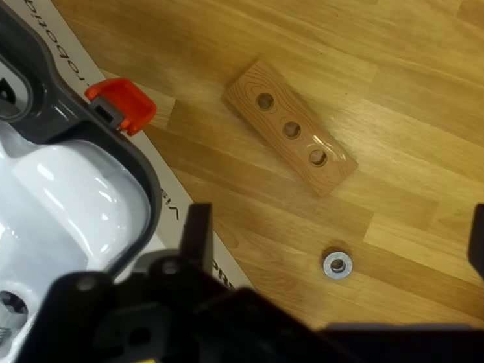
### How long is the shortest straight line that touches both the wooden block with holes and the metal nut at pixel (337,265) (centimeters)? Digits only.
5.0

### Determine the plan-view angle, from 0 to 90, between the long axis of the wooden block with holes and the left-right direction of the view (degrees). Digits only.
46

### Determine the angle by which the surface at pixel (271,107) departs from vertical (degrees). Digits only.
83

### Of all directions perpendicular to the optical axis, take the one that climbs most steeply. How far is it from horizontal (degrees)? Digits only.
14

